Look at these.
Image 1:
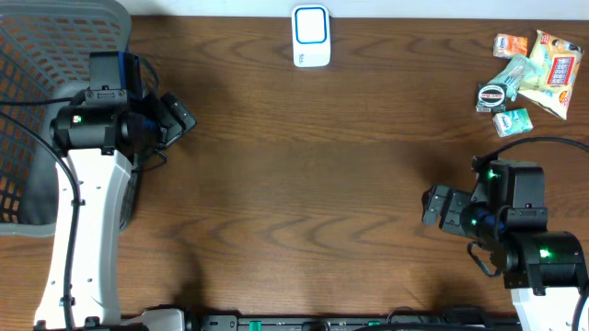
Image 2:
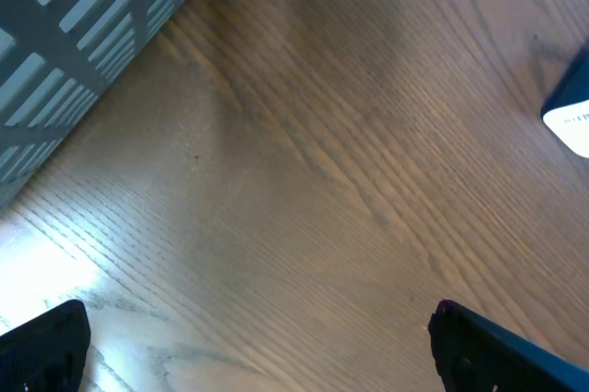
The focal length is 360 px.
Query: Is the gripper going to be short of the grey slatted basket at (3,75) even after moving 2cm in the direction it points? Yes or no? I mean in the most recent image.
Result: Yes
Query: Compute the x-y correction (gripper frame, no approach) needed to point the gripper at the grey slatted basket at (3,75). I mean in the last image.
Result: 7.9cm to the left, then 5.8cm up
